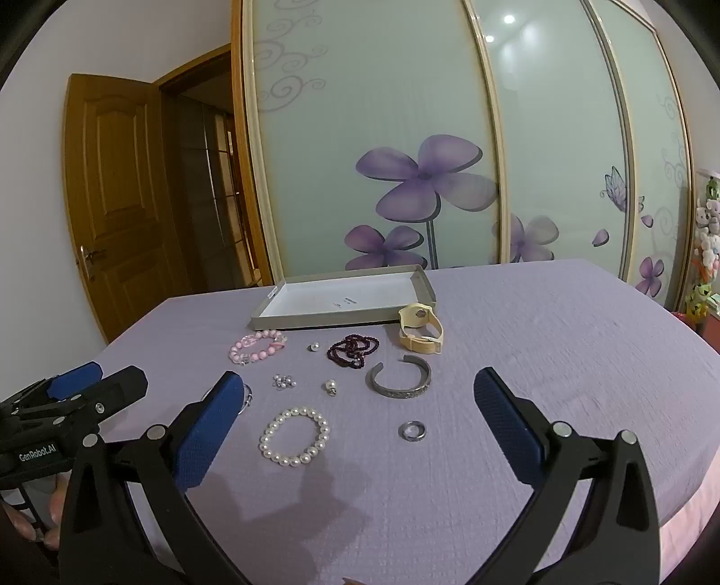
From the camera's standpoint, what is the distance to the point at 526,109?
710mm

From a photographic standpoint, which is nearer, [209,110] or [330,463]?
[330,463]

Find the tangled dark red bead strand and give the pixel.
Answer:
[353, 351]

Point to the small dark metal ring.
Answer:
[411, 430]

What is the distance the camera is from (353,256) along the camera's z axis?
946 mm

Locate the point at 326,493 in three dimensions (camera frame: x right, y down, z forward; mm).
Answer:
(-25, 158, 175)

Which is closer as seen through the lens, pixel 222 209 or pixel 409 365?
pixel 409 365

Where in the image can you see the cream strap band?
(420, 333)

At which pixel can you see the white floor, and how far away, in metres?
(337, 295), 0.530 metres

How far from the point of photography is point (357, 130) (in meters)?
0.779

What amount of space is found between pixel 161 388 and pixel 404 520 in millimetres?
352

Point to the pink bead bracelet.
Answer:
(257, 346)

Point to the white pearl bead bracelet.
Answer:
(294, 436)

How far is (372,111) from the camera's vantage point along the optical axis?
2.463 feet

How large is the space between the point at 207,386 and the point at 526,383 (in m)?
0.383

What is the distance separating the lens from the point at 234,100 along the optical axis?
0.714 meters

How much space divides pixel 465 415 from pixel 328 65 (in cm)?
99.6

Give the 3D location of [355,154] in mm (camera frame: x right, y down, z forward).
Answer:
(-13, -441, 811)

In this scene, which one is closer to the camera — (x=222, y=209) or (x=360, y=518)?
(x=360, y=518)

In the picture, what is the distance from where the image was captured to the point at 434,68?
0.670 metres

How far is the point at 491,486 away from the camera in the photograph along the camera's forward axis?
15.6 centimetres

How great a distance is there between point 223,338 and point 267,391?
0.180 metres

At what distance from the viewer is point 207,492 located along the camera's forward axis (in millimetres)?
168
